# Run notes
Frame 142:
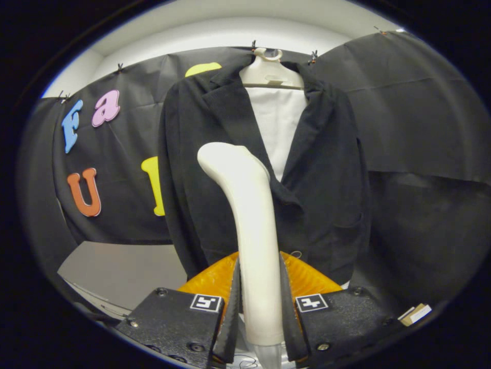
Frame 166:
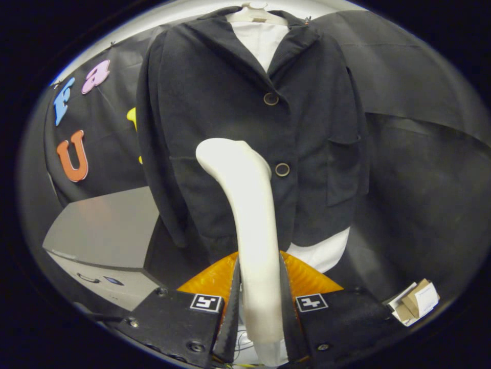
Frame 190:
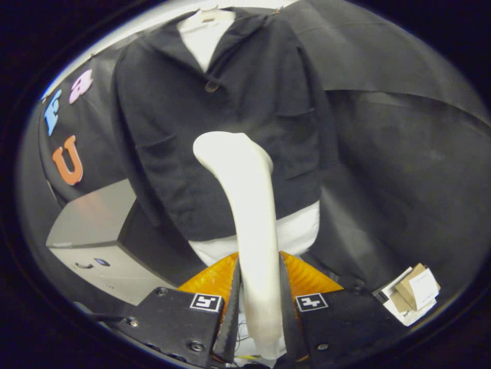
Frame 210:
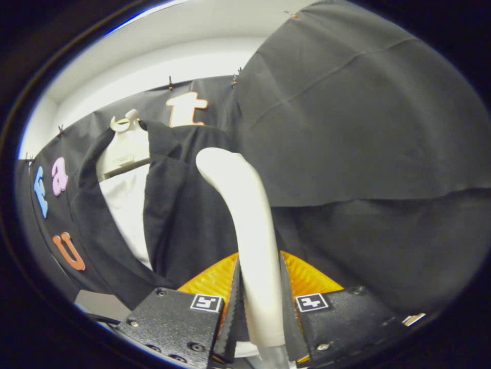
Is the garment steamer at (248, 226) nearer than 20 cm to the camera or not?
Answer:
Yes
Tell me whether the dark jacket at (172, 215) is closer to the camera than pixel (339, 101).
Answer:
Yes
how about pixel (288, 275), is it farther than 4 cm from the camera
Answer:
Yes
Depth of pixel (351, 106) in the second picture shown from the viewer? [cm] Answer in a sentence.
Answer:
The distance between the lens and pixel (351, 106) in the second picture shown is 21.5 cm.
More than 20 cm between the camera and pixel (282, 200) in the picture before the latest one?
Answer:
Yes
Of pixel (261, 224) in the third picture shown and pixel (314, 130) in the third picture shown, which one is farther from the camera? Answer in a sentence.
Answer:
Between pixel (314, 130) in the third picture shown and pixel (261, 224) in the third picture shown, the object deeper in the scene is pixel (314, 130) in the third picture shown.
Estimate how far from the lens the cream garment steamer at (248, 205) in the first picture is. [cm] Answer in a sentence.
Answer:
The distance from the camera to the cream garment steamer at (248, 205) in the first picture is 12.3 cm.
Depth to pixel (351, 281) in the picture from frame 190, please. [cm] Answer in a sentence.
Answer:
The z-distance from the camera to pixel (351, 281) in the picture from frame 190 is 67.4 cm.
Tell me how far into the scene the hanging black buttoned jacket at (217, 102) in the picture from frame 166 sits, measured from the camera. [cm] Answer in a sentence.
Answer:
Relative to the camera, the hanging black buttoned jacket at (217, 102) in the picture from frame 166 sits at a depth of 18.8 cm.
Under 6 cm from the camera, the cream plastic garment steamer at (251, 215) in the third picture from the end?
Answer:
No
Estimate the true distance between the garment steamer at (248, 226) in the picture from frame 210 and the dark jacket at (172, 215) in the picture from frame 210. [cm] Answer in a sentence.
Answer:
distance from the garment steamer at (248, 226) in the picture from frame 210 to the dark jacket at (172, 215) in the picture from frame 210 is roughly 14.6 cm
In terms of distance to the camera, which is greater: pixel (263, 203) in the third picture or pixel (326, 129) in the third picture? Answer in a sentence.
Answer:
Seen from the camera, of pixel (263, 203) in the third picture and pixel (326, 129) in the third picture the further one is pixel (326, 129) in the third picture.
